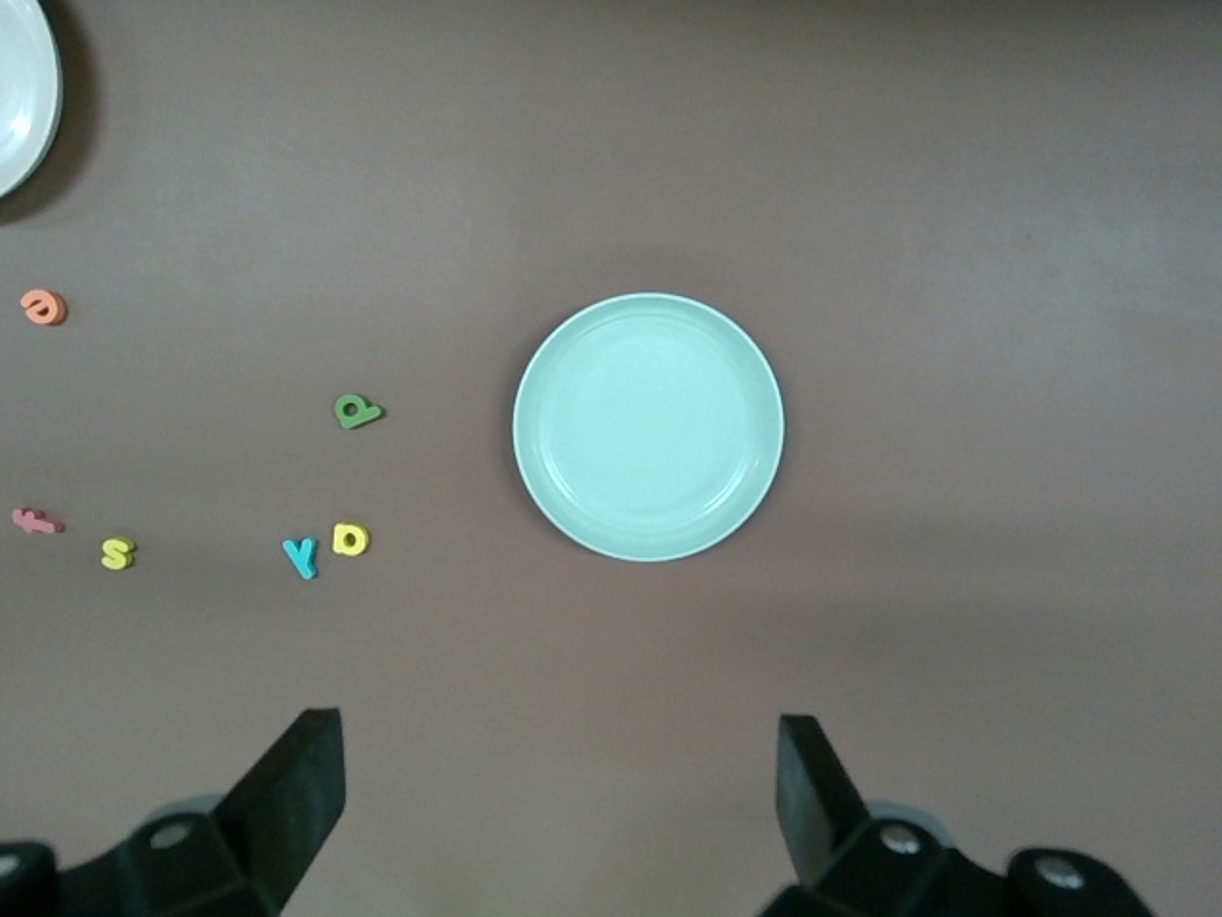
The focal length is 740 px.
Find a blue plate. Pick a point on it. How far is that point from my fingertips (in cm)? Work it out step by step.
Where the fingertips would meet: at (566, 730), depth ≈ 16.4 cm
Blue plate: at (646, 411), depth ≈ 55.7 cm
Ahead = object depth − fingertip depth = 55.7 − 16.4 = 39.3 cm
Right of the fingertips ≈ 3.4 cm
Down from the fingertips ≈ -9.7 cm
Distance = √(ahead² + right² + down²) = √(39.3² + 3.4² + (-9.7)²) = 40.6 cm
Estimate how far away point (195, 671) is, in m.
0.60
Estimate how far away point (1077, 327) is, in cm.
54.9
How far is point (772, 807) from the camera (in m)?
0.61
